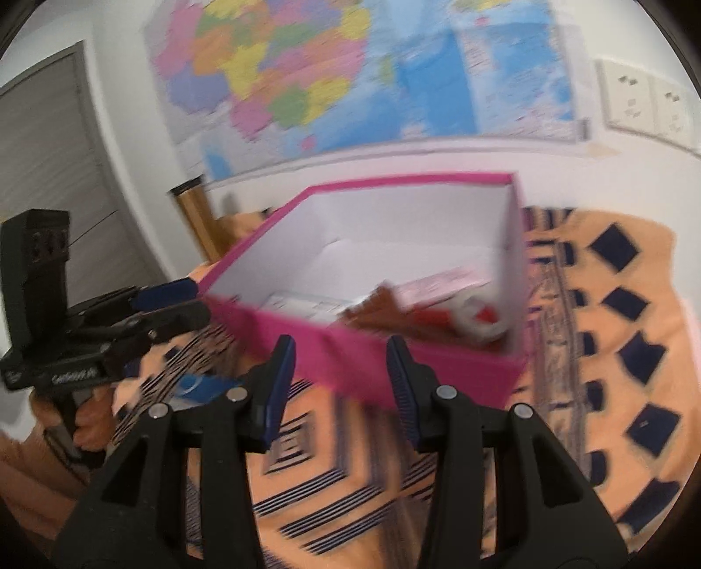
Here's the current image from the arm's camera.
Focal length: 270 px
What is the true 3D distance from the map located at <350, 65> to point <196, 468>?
20.1 inches

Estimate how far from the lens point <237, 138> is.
19.3 inches

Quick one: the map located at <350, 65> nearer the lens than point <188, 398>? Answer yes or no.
no

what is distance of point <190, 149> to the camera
23.7 inches

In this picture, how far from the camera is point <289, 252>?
14.7 inches

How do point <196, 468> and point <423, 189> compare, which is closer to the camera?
point <196, 468>

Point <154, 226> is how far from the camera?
45.8 inches

